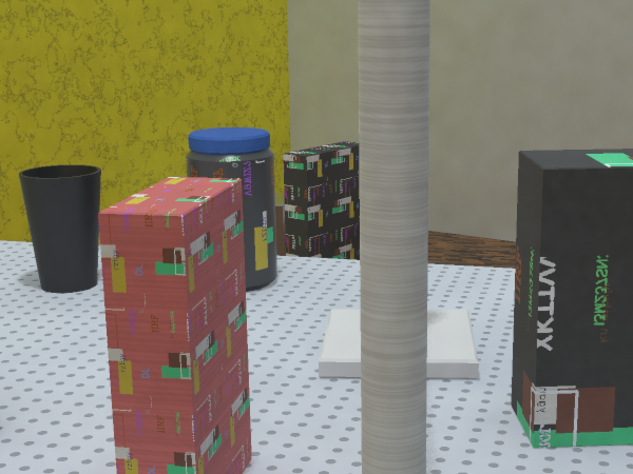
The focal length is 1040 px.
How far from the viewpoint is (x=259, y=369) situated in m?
0.753

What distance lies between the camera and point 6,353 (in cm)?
79.8

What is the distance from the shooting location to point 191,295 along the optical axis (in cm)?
49.7

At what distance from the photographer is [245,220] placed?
92.3 centimetres

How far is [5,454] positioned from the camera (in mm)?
625

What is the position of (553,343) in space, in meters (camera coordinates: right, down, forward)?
(0.138, 0.062, 0.598)

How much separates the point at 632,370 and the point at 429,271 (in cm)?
40.6

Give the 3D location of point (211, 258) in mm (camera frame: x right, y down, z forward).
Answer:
(-53, 11, 524)

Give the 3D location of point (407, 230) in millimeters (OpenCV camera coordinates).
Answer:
(37, -3, 423)

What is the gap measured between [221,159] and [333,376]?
26.2 centimetres

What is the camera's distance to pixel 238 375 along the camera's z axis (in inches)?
22.73

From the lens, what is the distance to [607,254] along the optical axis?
586 mm

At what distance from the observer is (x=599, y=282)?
590 millimetres

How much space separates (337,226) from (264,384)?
133.3 centimetres

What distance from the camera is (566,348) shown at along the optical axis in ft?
1.964
